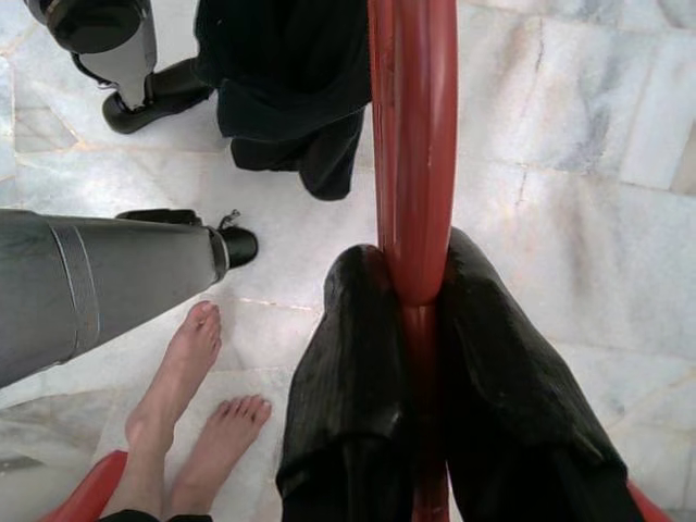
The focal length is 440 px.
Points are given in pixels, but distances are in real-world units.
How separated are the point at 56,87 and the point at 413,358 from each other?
2.758 ft

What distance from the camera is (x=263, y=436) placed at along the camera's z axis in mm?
781

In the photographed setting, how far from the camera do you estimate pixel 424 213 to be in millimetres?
63

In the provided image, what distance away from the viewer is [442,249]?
6.7 centimetres

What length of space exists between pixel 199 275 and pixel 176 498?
1.698 feet

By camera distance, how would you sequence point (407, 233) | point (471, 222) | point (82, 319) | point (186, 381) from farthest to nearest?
point (471, 222)
point (186, 381)
point (82, 319)
point (407, 233)

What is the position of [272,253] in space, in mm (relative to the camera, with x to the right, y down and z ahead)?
(-134, -4, 754)

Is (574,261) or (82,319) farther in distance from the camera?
(574,261)

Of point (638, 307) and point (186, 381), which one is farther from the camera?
point (638, 307)

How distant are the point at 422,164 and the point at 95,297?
221mm

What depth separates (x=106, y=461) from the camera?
0.73 meters

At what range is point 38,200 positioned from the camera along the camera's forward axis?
27.35 inches

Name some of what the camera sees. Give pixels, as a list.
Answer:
- red hanger [410,141]

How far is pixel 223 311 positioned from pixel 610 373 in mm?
743

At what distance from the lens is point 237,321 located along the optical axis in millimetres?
756

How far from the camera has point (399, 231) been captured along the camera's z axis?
0.215 ft

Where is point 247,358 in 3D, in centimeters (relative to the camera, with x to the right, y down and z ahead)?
(-18.0, 17.8, 76.4)

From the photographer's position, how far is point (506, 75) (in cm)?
79.1
